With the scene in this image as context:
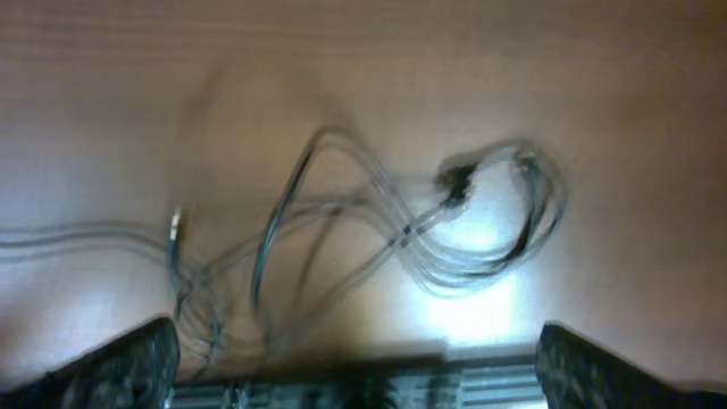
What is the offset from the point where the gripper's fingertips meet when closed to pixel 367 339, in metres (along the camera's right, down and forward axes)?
(0.008, 0.108, 0.291)

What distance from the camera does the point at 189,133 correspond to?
1.017 ft

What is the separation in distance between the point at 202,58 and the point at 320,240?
183 millimetres

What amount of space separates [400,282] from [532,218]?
14.1 cm

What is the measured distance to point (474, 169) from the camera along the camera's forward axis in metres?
0.334

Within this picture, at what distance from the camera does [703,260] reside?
0.380 metres

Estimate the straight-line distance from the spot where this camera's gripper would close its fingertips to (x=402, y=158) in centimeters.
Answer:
24.7

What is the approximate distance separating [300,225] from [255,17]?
176mm

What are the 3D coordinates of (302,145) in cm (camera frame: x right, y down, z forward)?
(-5.0, -4.9, 31.9)

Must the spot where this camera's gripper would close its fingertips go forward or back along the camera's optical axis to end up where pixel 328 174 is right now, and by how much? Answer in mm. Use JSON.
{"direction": "forward", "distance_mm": 233}

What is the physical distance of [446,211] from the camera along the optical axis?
346 mm

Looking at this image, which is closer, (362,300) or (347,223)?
(347,223)

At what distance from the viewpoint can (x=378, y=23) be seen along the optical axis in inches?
11.51

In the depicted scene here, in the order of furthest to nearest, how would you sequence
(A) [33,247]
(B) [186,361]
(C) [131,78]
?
1. (B) [186,361]
2. (A) [33,247]
3. (C) [131,78]

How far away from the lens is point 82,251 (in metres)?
0.337

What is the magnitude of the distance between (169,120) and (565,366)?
0.321m

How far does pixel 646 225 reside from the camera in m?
0.363

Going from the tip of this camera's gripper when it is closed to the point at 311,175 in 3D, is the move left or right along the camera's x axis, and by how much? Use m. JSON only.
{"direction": "left", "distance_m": 0.043}

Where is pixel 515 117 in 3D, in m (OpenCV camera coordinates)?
(0.136, -0.075, 0.322)

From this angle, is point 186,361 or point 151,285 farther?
point 186,361

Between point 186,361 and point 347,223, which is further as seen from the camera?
point 186,361

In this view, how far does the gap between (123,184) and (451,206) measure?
0.964 ft

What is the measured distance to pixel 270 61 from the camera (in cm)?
29.6

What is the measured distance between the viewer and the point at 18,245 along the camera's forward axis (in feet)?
1.087

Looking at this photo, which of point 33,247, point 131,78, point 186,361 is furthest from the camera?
point 186,361

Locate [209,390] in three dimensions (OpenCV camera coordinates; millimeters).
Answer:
(-162, 201, 393)

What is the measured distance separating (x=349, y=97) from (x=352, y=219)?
110 millimetres
